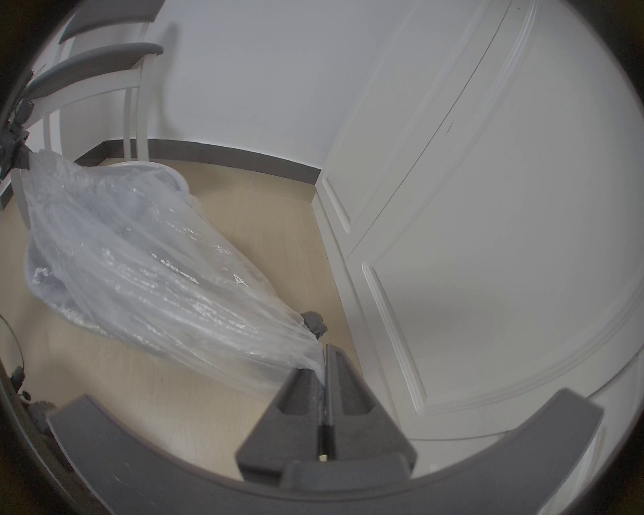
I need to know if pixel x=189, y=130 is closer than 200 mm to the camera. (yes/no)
no

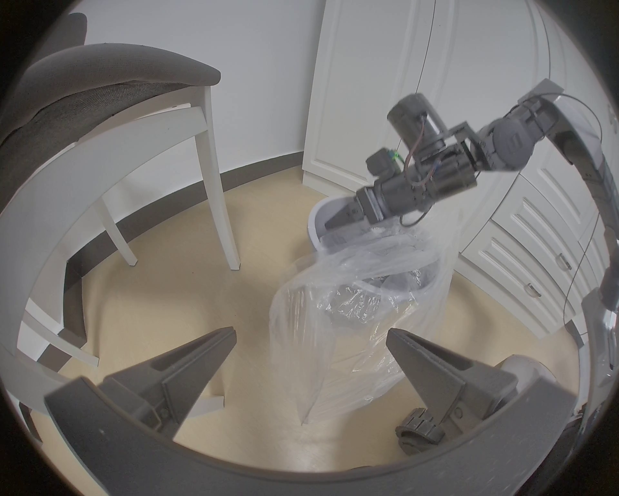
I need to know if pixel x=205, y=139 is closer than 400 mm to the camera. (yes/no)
yes

